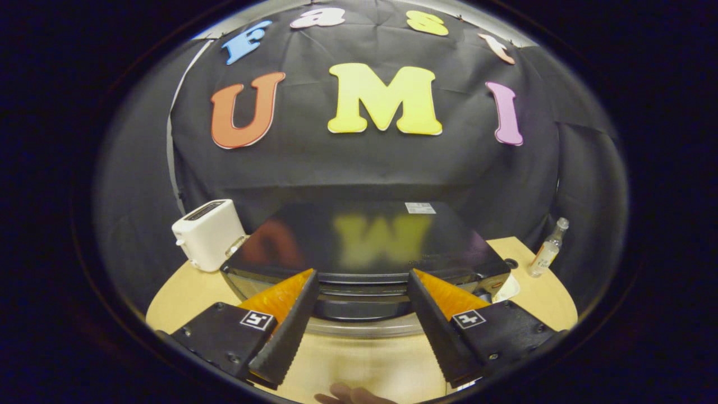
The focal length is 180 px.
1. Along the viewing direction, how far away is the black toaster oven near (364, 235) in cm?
22.0
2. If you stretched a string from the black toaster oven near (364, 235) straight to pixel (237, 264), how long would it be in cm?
15.9
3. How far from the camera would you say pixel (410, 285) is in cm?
13.3
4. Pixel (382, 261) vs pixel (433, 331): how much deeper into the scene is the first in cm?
10.1
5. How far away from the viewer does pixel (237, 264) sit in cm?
15.2
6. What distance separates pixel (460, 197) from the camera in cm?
54.6
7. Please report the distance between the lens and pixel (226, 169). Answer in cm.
49.2
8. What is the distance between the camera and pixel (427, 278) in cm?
12.6
